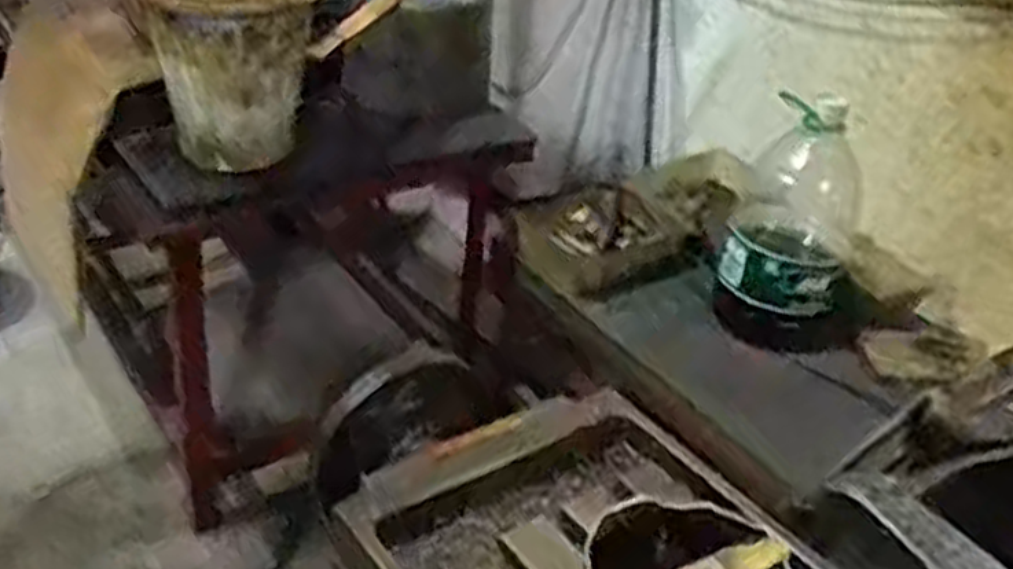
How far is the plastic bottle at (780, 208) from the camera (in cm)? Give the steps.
Opposite edges: (827, 95), (764, 319)
Physical span ~ 33.4 cm
Span in the image = sqrt((827 - 764)**2 + (319 - 95)**2) = 233 px
Focal length ~ 1040 px
Distance from the camera = focal length * physical span / span in the image = 1040 * 33.4 / 233 = 149.1 cm
